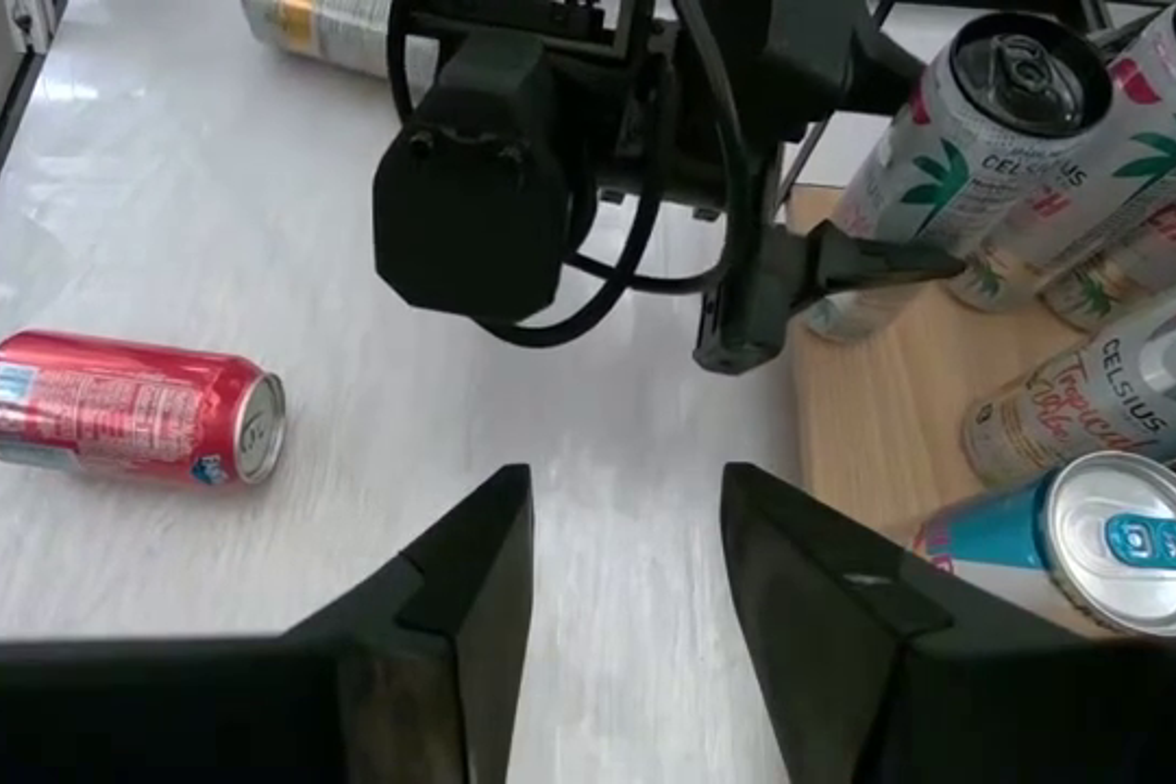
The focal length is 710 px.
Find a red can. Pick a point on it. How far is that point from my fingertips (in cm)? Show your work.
Where the fingertips would meet: at (628, 514), depth ~ 10.9 cm
Red can: at (92, 403), depth ~ 31.1 cm
Ahead = object depth - fingertip depth = 31.1 - 10.9 = 20.2 cm
Right of the fingertips ~ -21.7 cm
Down from the fingertips ~ -1.4 cm
Straight-line distance = sqrt(ahead**2 + right**2 + down**2) = sqrt(20.2**2 + (-21.7)**2 + (-1.4)**2) = 29.7 cm
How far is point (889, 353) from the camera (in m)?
0.361
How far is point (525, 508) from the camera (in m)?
0.092
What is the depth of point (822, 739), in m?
0.078
